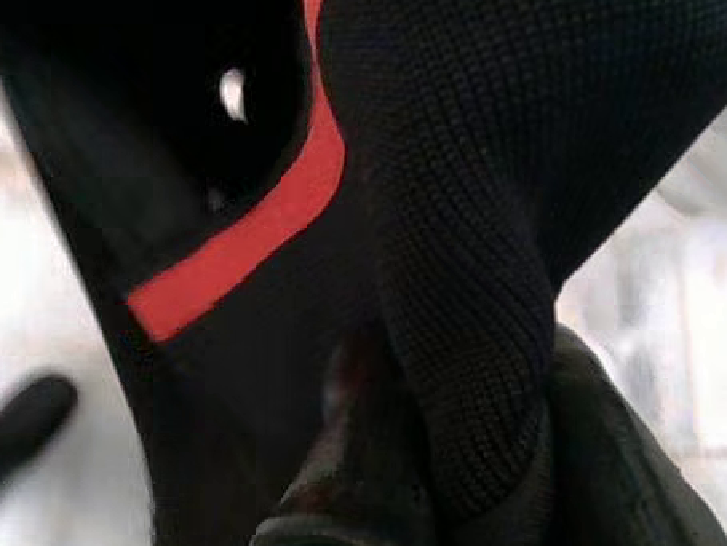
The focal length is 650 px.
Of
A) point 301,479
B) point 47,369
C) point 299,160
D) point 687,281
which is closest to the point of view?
point 301,479

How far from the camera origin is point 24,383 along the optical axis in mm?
678

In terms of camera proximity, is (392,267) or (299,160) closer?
(392,267)

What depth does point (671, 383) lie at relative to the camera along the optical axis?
79.5cm

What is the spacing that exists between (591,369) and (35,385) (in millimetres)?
714

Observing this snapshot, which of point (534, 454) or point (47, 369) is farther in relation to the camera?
point (47, 369)

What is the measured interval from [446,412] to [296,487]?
0.016 metres

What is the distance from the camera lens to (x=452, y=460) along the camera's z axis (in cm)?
6.0

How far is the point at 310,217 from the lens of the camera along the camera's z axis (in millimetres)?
108

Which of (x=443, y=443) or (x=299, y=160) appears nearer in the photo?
(x=443, y=443)

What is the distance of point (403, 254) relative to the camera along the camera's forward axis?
0.060 metres

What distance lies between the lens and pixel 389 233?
61 millimetres

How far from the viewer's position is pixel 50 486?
26.36 inches

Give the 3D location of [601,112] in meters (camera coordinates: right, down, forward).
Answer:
(0.022, -0.015, 0.061)

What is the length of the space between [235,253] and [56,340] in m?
0.673

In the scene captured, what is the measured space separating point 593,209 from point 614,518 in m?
0.031

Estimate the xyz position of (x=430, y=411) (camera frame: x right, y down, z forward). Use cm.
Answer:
(0.6, 1.3, 6.2)

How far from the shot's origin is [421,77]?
0.058 m

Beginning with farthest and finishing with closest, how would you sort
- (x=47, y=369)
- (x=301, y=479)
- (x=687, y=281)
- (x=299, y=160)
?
1. (x=687, y=281)
2. (x=47, y=369)
3. (x=299, y=160)
4. (x=301, y=479)

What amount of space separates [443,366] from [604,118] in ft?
0.091

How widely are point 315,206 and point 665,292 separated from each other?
2.719 ft

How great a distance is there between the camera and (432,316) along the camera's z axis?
0.060m

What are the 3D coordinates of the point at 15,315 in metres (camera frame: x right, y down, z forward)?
(-0.391, 0.048, 0.718)
